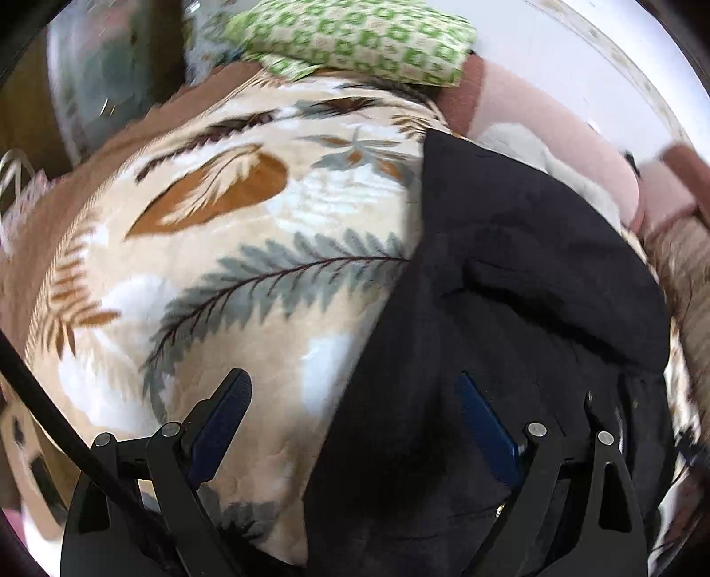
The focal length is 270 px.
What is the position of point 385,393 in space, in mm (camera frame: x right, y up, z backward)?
(16, -48, -129)

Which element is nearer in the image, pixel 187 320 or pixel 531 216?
pixel 187 320

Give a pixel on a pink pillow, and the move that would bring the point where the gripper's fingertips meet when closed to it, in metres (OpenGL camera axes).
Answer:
[554,129], offset (0.492, 0.445, -0.308)

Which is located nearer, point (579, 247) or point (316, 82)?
point (579, 247)

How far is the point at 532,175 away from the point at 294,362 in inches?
10.22

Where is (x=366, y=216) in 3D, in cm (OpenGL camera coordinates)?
(1.1, 7.1, -23.7)

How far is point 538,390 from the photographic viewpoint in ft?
0.48

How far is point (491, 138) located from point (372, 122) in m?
0.19

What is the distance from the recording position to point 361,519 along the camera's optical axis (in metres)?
0.10

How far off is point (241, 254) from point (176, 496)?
16.6 centimetres

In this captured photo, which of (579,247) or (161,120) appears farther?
(161,120)

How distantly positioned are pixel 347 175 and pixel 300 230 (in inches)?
4.08

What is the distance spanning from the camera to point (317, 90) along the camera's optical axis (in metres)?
0.41

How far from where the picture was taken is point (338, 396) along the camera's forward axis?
151 millimetres

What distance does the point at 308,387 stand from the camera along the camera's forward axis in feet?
0.49

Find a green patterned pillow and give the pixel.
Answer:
(355, 40)

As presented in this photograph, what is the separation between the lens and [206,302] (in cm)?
16.0

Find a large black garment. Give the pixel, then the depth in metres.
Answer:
(524, 284), 0.168 metres

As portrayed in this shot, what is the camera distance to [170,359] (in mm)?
137

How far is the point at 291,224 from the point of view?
0.688 feet
